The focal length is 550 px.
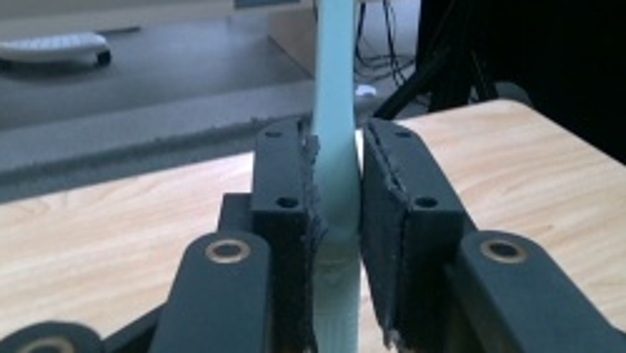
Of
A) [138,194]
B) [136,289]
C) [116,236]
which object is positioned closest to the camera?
[136,289]

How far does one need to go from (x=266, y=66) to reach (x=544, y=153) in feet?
5.008

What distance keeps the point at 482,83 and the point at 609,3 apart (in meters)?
0.390

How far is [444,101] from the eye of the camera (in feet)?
5.316

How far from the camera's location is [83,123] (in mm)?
1570

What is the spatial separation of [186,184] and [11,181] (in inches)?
44.13

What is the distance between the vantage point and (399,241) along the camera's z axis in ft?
0.267

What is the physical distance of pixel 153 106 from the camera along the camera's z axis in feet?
5.506

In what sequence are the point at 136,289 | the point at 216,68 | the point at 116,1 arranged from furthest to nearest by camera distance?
the point at 216,68 > the point at 116,1 > the point at 136,289

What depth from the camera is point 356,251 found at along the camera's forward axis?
0.108 metres

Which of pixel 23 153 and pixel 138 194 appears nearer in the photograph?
pixel 138 194

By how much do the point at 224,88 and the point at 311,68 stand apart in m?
0.322

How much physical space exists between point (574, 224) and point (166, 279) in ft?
1.060

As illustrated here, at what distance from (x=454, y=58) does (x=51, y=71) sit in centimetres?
133.7

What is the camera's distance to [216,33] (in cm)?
217.4

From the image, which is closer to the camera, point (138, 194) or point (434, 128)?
point (138, 194)

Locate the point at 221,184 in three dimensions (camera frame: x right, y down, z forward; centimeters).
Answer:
(-7.8, 0.6, 45.8)

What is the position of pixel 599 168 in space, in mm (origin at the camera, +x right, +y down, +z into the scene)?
(266, -8, 524)

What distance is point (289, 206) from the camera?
0.083 metres

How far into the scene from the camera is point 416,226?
7.9 centimetres

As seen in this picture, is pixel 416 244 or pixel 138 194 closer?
pixel 416 244

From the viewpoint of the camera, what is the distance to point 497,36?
5.015 feet

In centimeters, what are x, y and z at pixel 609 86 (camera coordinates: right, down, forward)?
(71.1, -21.9, 133.5)
